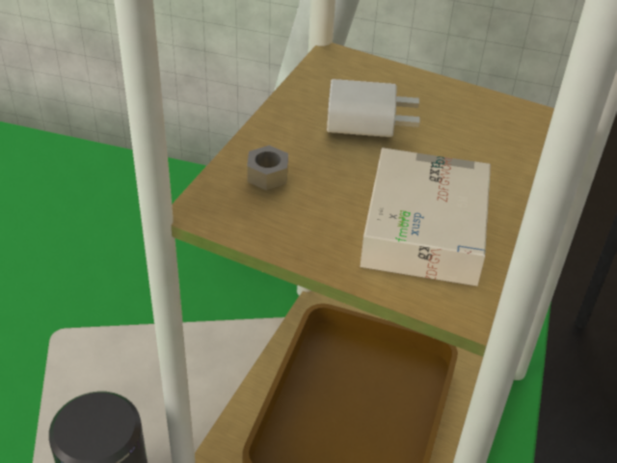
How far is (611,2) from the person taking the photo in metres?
0.325

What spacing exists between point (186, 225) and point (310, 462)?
297mm

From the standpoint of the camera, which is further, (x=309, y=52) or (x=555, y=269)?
(x=555, y=269)

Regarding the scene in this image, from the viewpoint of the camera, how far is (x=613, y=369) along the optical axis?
195.8cm

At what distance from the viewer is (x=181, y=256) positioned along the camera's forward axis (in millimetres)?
940

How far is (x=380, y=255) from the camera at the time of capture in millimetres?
513

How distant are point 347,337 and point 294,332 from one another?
0.051 meters

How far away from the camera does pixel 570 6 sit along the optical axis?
958 millimetres

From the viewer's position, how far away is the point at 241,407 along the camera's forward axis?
79.1cm

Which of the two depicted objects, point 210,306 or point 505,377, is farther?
point 210,306

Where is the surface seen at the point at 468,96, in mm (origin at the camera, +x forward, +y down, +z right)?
(653, -99, 117)

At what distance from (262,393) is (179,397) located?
0.155m

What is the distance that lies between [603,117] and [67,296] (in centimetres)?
54.4

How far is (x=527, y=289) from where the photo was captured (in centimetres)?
43.3

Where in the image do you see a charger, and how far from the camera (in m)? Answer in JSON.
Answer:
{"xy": [367, 108], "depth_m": 0.597}

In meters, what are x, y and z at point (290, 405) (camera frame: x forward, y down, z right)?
(0.791, 0.155, -0.016)

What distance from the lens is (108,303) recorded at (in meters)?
0.889

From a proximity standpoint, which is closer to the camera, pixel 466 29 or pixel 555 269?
pixel 555 269
